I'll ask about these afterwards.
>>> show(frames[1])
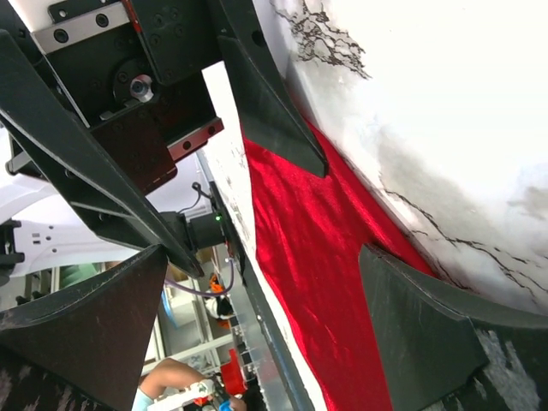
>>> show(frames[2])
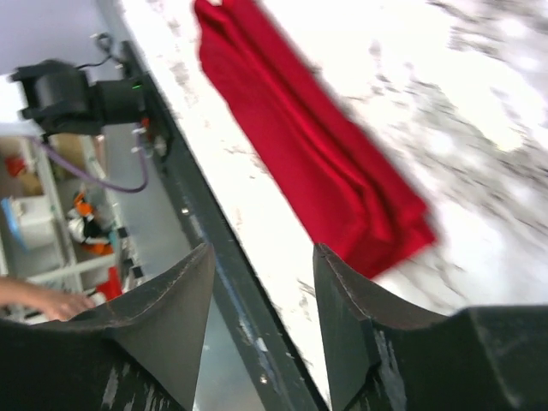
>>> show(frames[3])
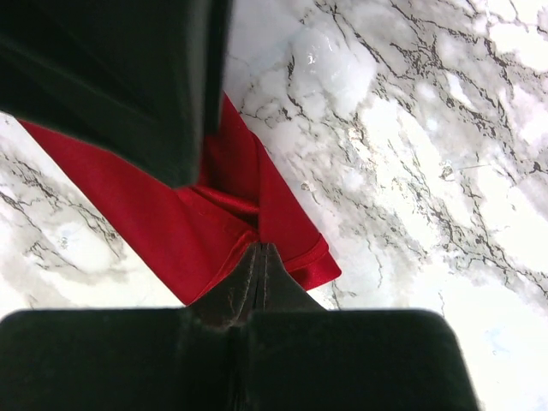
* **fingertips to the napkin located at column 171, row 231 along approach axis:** 16 mm
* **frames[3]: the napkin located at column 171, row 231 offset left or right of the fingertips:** 45 mm left
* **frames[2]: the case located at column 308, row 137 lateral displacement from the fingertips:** 27 mm right
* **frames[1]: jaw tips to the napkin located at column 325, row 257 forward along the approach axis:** 32 mm
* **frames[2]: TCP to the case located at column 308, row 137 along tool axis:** 86 mm
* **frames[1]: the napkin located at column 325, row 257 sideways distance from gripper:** 38 mm right
